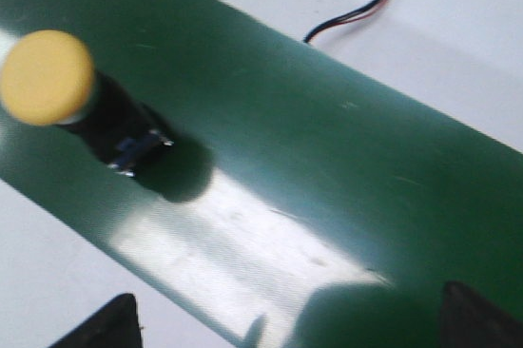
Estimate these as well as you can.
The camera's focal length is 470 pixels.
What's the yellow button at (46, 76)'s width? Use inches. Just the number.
1.2
